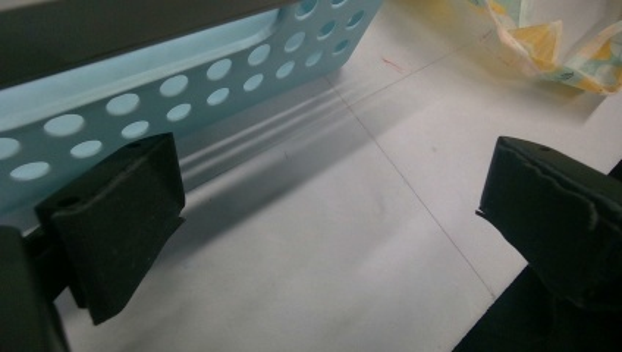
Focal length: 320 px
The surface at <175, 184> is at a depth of 3.4 inches.
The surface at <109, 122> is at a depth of 3.5 inches.
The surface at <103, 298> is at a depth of 2.4 inches.
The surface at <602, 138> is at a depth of 7.7 inches.
